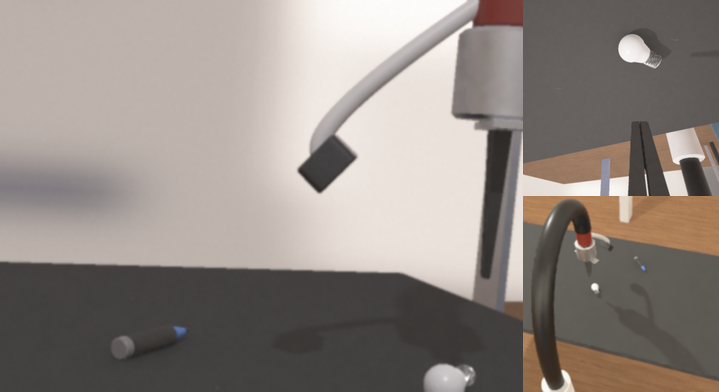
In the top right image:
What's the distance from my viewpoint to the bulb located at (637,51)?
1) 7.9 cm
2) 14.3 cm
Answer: 2) 14.3 cm
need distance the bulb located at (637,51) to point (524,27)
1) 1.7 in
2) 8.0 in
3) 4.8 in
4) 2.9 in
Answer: 3) 4.8 in
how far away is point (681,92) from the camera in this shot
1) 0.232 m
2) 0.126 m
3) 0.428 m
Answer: 1) 0.232 m
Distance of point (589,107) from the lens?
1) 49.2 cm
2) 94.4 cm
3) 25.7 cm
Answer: 3) 25.7 cm
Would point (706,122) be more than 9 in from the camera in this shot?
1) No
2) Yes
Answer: 2) Yes
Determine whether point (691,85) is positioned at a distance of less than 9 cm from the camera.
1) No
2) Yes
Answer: 1) No
